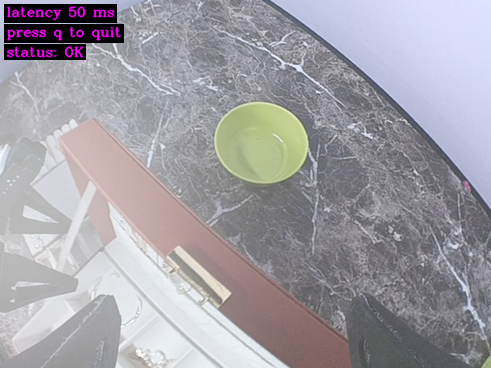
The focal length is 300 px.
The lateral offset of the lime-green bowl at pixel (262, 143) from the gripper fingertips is 39mm to the right.
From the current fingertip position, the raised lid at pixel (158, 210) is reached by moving 37mm to the left, 4mm up and 57mm forward.
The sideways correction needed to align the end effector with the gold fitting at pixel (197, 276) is 16mm to the left.
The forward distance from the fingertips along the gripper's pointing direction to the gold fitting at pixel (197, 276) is 28mm.
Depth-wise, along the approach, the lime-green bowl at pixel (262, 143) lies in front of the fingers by 308mm.
